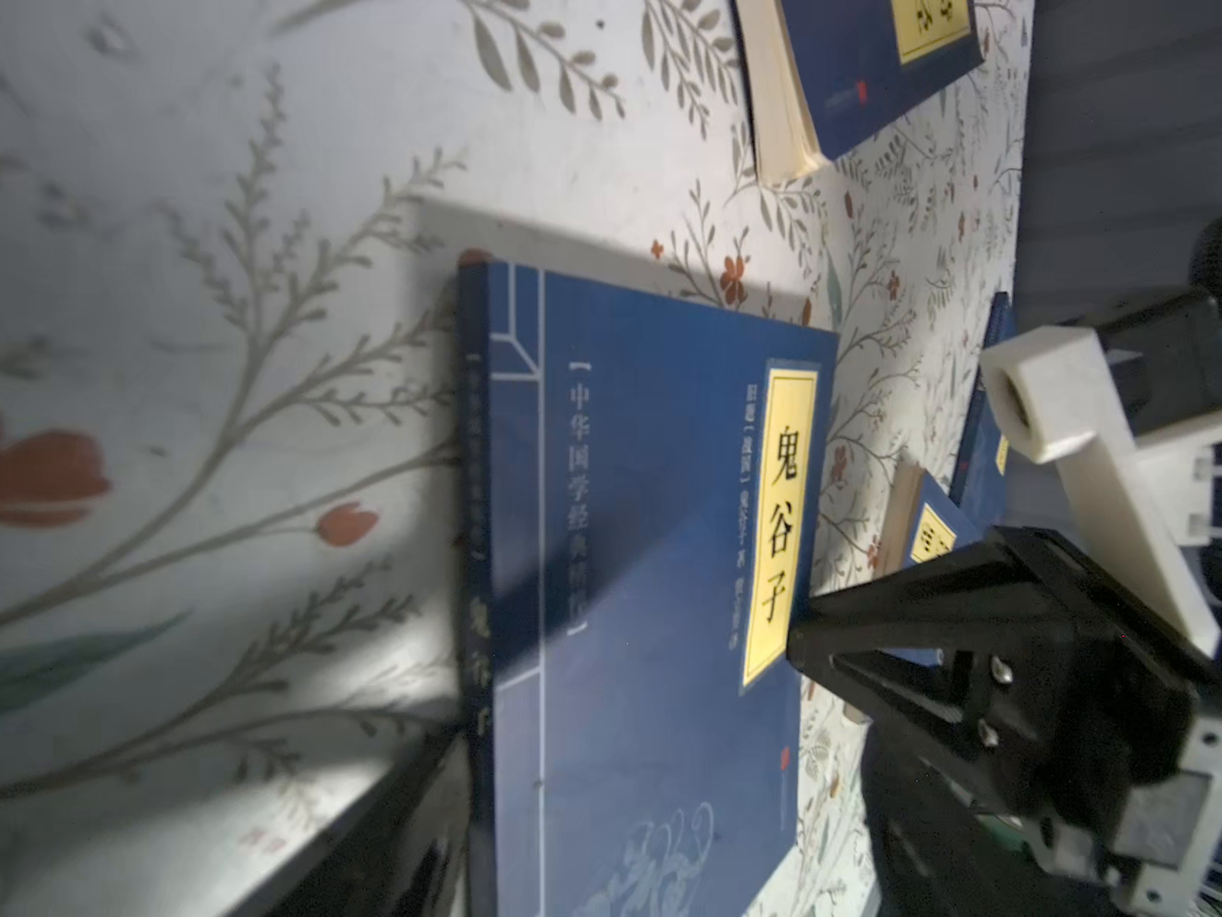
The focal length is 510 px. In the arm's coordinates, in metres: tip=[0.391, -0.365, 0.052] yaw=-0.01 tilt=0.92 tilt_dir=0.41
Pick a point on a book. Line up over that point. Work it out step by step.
Book: pixel (644, 517)
Spot straight below the gripper: (601, 711)
Offset right in the image: about 0.012 m
Offset up in the image: about 0.036 m
Image right, in the arm's axes = (cos(yaw), sin(yaw)) = (cos(-0.01), sin(-0.01)) = (1.000, -0.010)
Image up, in the arm's axes = (-sin(yaw), cos(yaw)) = (0.010, 1.000)
Move = offset right * image right + offset up * image up = 0.012 * (1.000, -0.010) + 0.036 * (0.010, 1.000) = (0.012, 0.036) m
Goal = tip + move = (0.391, -0.365) + (0.012, 0.036) = (0.403, -0.329) m
Length of the move = sqrt(0.012^2 + 0.036^2) = 0.038 m
Lined up already (within 0.02 m)? 0.038 >= 0.02, so no
